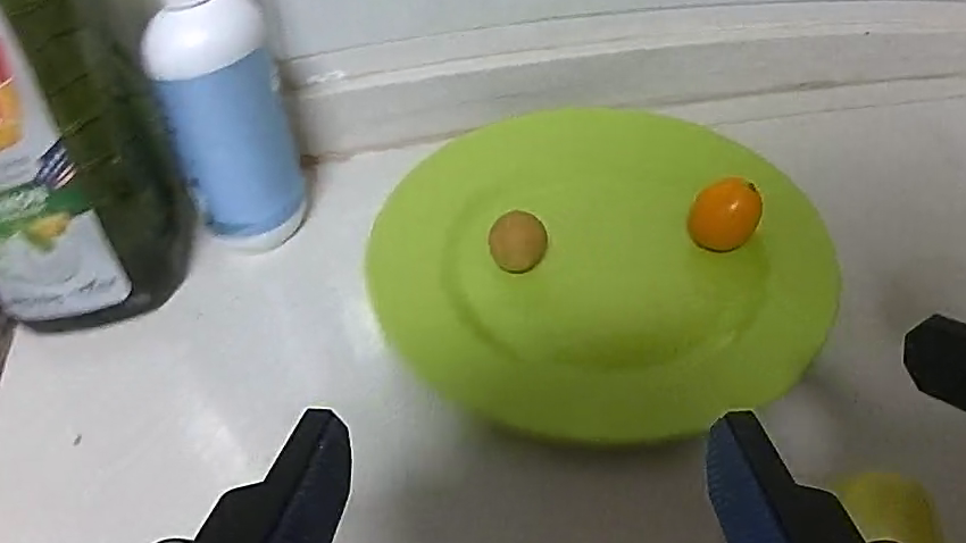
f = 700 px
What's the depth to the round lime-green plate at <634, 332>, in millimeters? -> 304 mm
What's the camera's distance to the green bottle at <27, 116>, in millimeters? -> 229 mm
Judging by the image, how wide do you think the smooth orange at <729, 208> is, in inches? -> 1.4 in
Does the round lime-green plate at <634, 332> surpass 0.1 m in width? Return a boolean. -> true
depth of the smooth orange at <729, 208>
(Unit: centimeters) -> 31.9 cm
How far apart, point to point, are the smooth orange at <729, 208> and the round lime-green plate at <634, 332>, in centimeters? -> 7.4 cm
